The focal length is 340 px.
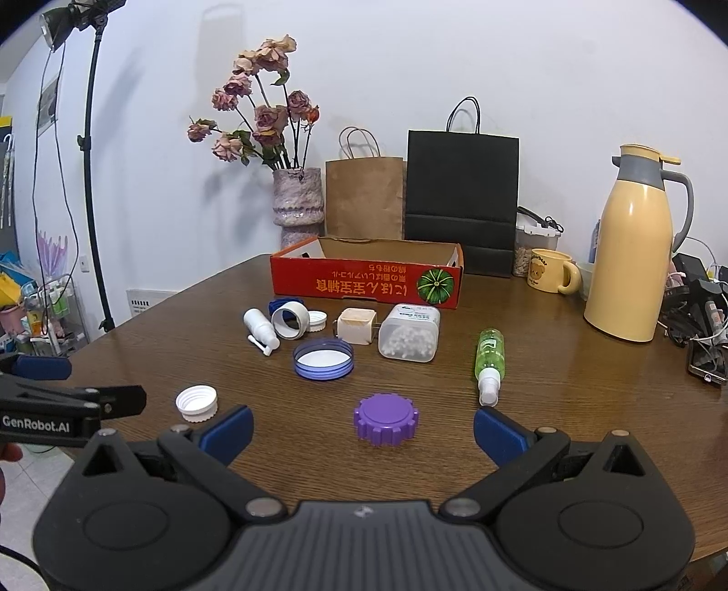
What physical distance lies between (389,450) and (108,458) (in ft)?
0.712

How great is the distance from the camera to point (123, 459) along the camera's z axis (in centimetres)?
6.1

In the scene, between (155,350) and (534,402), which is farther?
(155,350)

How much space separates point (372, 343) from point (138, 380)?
0.295 metres

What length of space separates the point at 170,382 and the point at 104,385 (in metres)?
0.097

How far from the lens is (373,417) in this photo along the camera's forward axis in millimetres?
267

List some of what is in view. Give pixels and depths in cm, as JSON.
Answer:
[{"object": "red box", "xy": [366, 279], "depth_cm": 54.8}, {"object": "purple cap", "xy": [386, 418], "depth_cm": 26.5}]

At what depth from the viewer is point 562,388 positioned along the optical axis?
325mm

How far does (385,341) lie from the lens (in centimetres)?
38.4

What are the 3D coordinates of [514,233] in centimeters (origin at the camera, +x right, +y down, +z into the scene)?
(33.3, -21.1, 68.5)

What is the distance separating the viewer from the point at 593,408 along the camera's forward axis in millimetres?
286

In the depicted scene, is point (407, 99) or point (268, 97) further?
point (268, 97)

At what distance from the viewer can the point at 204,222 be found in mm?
1000

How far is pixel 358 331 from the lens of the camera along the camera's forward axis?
1.359ft

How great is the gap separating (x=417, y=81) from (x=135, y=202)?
1.099 metres

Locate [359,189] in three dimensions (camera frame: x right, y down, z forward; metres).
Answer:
(-0.015, -0.343, 0.788)

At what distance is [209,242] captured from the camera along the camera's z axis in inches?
40.31

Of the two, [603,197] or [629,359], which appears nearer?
[629,359]
